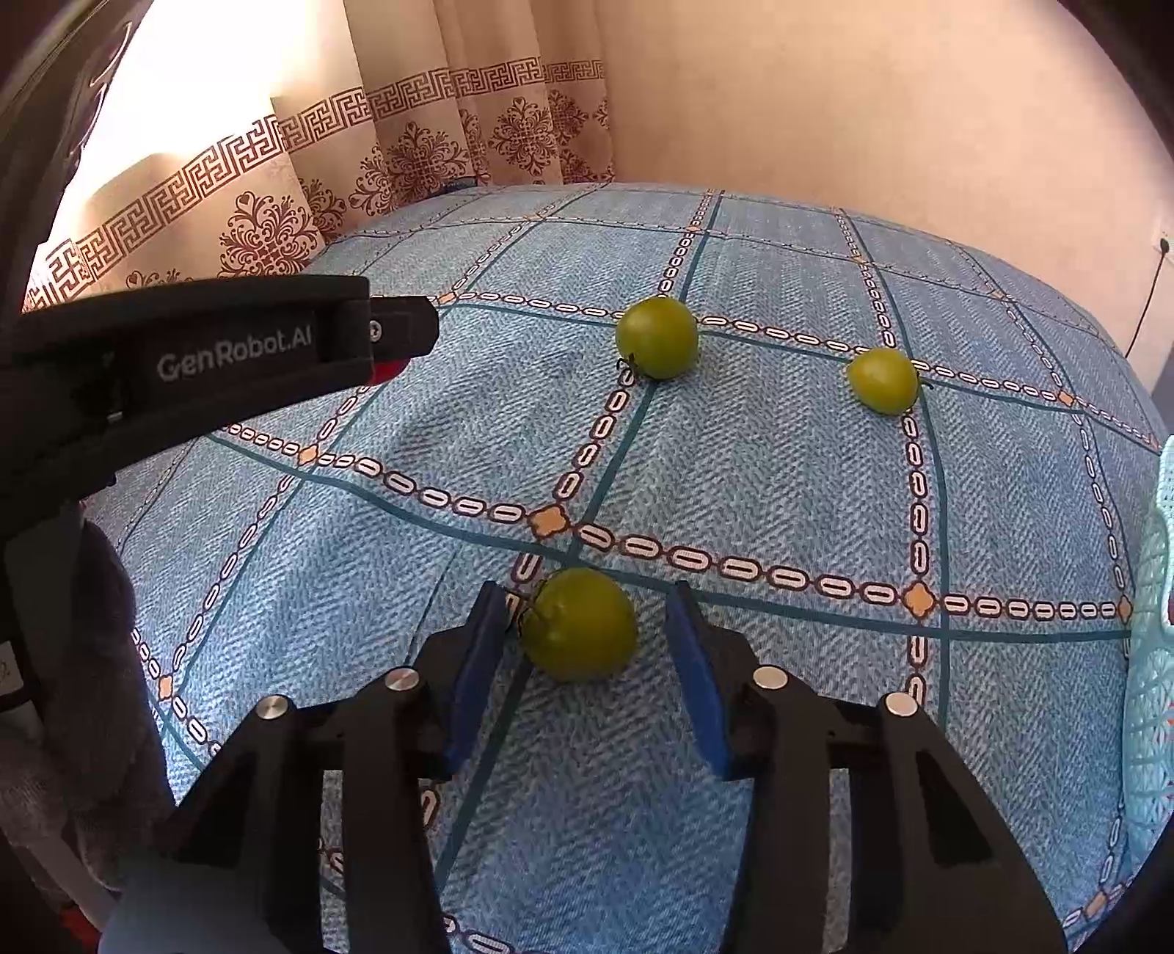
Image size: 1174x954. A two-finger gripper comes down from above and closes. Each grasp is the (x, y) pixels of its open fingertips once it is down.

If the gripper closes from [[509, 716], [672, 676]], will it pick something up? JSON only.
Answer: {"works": false, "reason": "slips"}

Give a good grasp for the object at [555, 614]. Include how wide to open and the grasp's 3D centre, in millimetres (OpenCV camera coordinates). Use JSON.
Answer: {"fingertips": [[489, 666], [669, 602]], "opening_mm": 53, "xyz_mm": [-1, 42, 118]}

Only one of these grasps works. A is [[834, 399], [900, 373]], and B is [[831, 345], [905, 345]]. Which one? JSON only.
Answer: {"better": "A", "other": "misses"}

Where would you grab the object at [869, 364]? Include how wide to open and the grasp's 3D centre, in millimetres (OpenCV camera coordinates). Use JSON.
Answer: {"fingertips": [[823, 364], [931, 424]], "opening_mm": 56, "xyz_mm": [128, -38, 161]}

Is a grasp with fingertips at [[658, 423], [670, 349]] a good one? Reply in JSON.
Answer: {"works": false, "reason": "finger_hits_object"}

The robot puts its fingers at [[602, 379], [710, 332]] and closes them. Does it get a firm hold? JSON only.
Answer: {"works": true}

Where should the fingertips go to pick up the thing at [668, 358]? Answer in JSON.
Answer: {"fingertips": [[583, 354], [729, 348]]}

